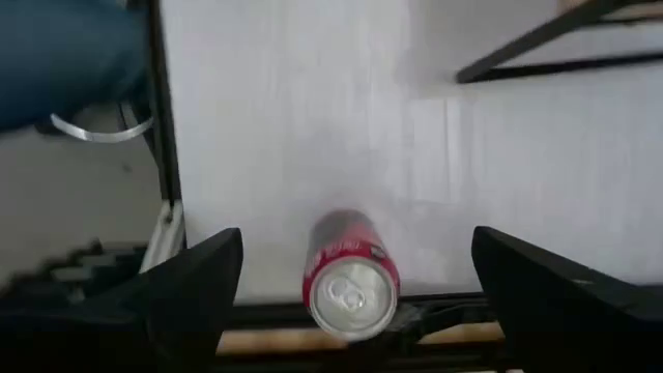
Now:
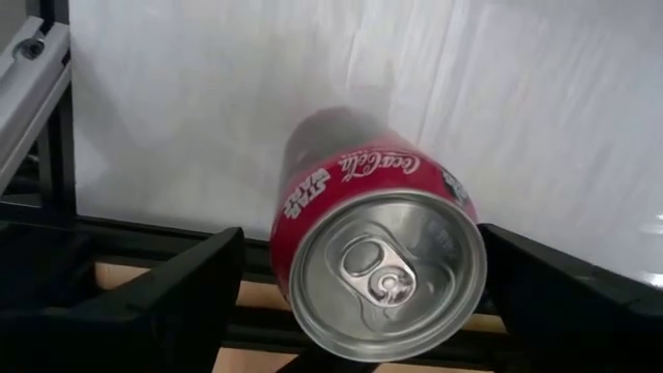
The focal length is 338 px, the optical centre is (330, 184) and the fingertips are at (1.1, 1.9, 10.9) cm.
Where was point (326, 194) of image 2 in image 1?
[320, 266]
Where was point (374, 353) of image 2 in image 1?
[357, 336]
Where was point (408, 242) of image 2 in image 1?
[357, 279]
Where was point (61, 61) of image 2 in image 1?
[181, 220]
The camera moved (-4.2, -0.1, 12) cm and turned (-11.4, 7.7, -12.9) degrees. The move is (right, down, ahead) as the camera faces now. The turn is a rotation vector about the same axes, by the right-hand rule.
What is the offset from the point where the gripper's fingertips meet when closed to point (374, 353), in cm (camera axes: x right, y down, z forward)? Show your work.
Same point in image 1: (357, 336)
Lens distortion: small
Corrected for the turn = (357, 336) rotated by (11.4, -7.7, 12.9) degrees = (286, 259)
Shift in y = 259 - 353 = -94 px
Pixels from centre = 259 - 184 = 75 px
Depth = (focal length × move down - pixels from centre × move ahead) / shift = (338 × (-0.1) - 75 × 12) / (-94) = (-33.8 - 900) / (-94) = -933.8 / (-94) = 9.9 cm
Right of the camera = (x - centre x) × depth / focal length = (374 - 330) × 9.9 / 338 = 1.3 cm
Down from the camera = (y - centre y) × depth / focal length = (353 - 184) × 9.9 / 338 = 5.0 cm
From the fingertips = (right, down, depth) - fingertips = (1.3, 5.0, 9.9) - (1.1, 1.9, 10.9) = (0.2, 3.1, -1.0) cm
Is that point where the fingertips would close? no
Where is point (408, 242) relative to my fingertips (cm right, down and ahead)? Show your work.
Same point in image 1: (357, 279)
Lens distortion: small
Corrected for the turn = (357, 279) rotated by (11.4, -7.7, 12.9) degrees = (298, 208)
Shift in x = 298 - 408 = -110 px
Pixels from centre = 298 - 330 = -32 px
Depth = (focal length × move right - pixels from centre × move ahead) / shift = (338 × (-4.2) - (-32) × 12) / (-110) = (-1419.6 - (-384)) / (-110) = -1035.6 / (-110) = 9.4 cm
Right of the camera = (x - centre x) × depth / focal length = (408 - 330) × 9.4 / 338 = 2.2 cm
Down from the camera = (y - centre y) × depth / focal length = (242 - 184) × 9.4 / 338 = 1.6 cm
From the fingertips = (right, down, depth) - fingertips = (2.2, 1.6, 9.4) - (1.1, 1.9, 10.9) = (1.1, -0.3, -1.5) cm
Is that point where the fingertips would close? yes
